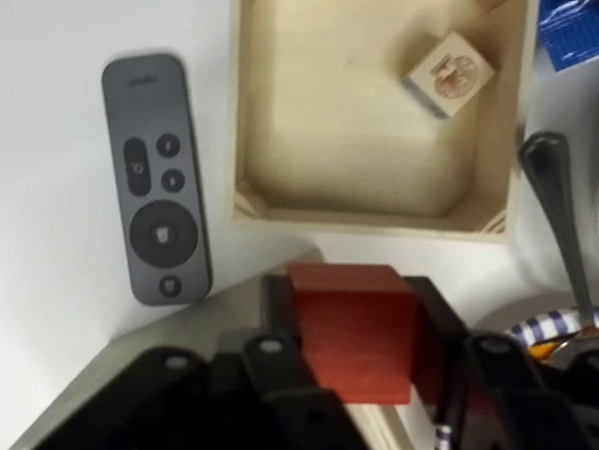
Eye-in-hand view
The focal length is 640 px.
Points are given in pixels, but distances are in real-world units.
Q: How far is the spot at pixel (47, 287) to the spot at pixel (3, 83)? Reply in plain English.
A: My estimate is 0.119m.
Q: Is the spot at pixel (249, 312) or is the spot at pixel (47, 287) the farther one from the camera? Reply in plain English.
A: The spot at pixel (47, 287) lies farther out.
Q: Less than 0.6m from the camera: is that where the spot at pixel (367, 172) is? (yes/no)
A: yes
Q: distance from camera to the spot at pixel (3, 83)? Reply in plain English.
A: Roughly 0.347m.
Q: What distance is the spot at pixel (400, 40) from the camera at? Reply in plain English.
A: Estimated at 0.347m.
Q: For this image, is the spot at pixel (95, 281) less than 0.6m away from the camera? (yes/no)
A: yes
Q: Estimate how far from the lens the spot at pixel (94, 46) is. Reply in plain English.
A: The camera is 0.345m from the spot at pixel (94, 46).
